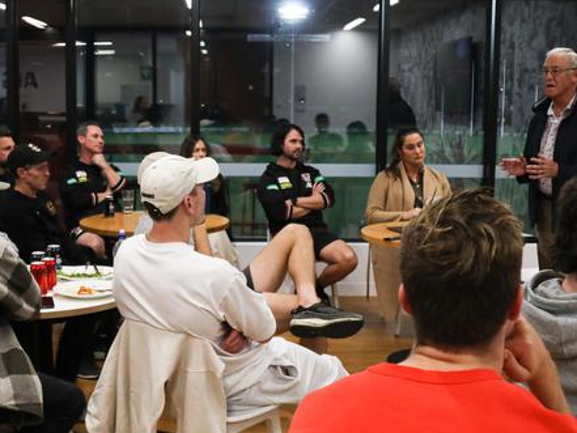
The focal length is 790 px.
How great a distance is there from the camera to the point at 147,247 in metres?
2.45

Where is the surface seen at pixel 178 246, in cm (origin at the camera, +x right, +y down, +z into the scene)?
(-34, 9, 242)

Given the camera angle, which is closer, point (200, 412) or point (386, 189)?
point (200, 412)

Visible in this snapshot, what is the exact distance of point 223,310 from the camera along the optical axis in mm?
2381

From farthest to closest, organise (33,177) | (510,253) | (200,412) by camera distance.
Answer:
(33,177) > (200,412) > (510,253)

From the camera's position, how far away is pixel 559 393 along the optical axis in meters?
1.47

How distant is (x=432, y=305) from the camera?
109cm

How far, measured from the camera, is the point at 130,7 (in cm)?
611

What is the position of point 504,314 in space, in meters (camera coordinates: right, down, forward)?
(0.30, 0.13, 1.09)

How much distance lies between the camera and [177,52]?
6.20 m

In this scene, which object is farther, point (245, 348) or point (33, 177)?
point (33, 177)

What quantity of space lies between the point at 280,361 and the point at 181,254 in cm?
51

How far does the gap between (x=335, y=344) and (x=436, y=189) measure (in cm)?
128

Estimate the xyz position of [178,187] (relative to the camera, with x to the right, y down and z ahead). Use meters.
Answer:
(-0.35, -0.09, 2.53)

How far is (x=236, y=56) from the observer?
6.22 metres

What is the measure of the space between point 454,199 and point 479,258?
0.40ft

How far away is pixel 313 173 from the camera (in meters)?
5.45

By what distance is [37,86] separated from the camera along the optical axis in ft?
20.2

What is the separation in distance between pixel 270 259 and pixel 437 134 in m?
2.94

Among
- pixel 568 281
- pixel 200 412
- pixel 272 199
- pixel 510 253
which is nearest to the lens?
pixel 510 253

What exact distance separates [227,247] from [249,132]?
146 centimetres

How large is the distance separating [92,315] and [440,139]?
11.2 feet

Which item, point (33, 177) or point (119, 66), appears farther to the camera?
point (119, 66)
